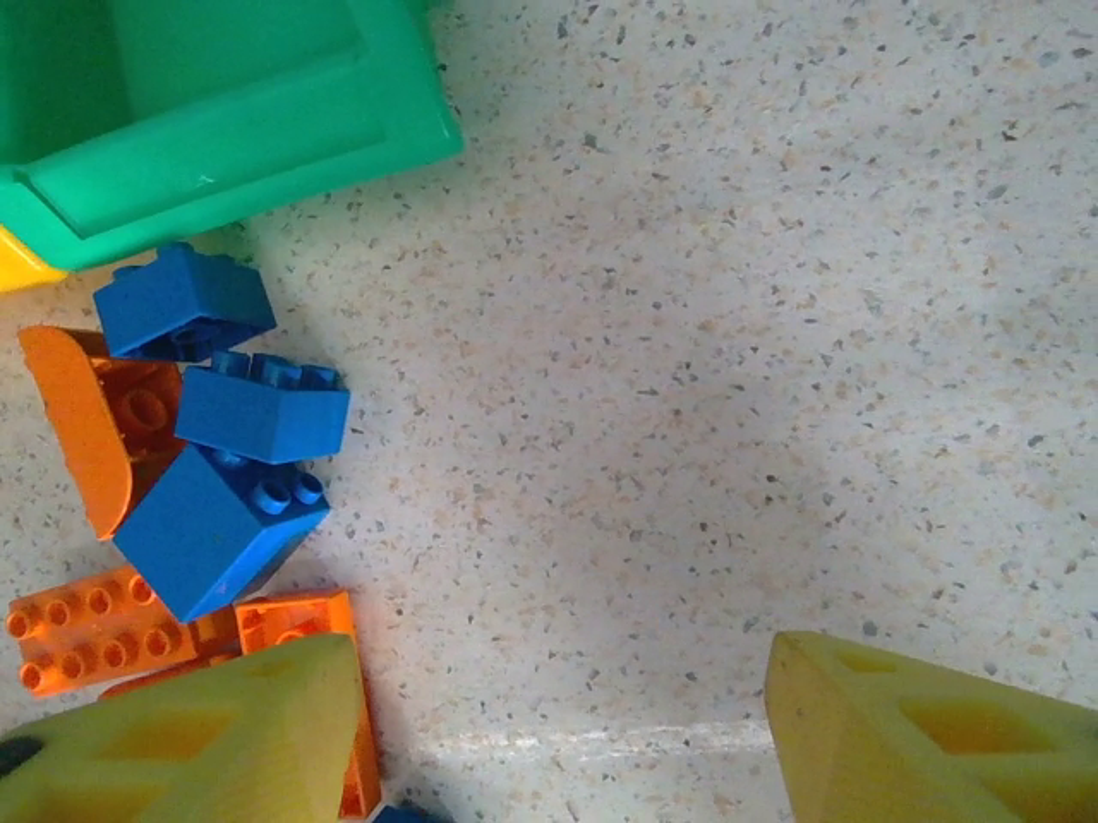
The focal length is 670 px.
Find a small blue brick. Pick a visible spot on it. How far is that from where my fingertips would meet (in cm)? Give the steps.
Where the fingertips would meet: at (561, 667), depth ≈ 9.3 cm
Small blue brick: at (180, 307), depth ≈ 17.3 cm
Forward = object depth − fingertip depth = 17.3 − 9.3 = 8.0 cm
Right of the fingertips ≈ -9.8 cm
Down from the fingertips ≈ -6.3 cm
Distance = √(forward² + right² + down²) = √(8.0² + (-9.8)² + (-6.3)²) = 14.1 cm
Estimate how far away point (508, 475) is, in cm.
18.7
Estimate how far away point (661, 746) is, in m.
0.180
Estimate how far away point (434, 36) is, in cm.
18.7
